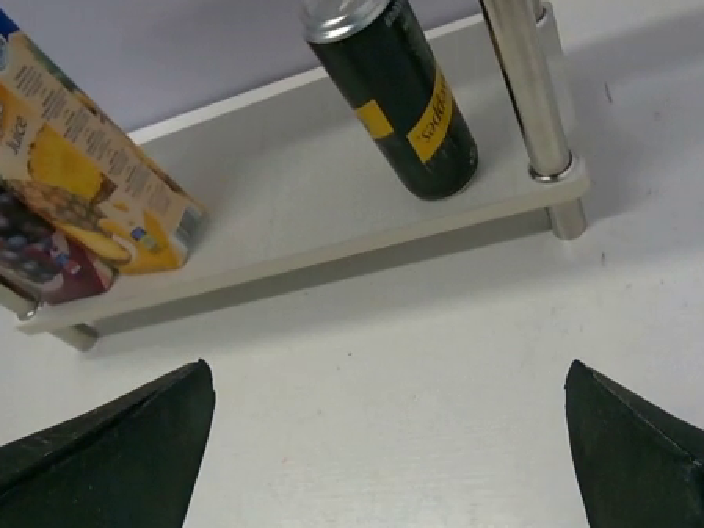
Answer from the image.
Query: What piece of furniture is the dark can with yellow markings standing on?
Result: Shelf
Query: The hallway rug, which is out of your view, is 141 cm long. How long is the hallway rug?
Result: The hallway rug is 141 cm long.
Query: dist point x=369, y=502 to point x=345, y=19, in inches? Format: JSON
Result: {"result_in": 11.1}
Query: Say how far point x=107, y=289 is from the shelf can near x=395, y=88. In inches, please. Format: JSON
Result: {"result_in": 12.5}
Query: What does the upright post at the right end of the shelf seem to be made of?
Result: It seems to be made of shiny metal.
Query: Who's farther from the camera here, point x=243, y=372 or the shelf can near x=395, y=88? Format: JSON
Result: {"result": "point x=243, y=372"}
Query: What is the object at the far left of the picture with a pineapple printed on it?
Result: It is a carton of juice.
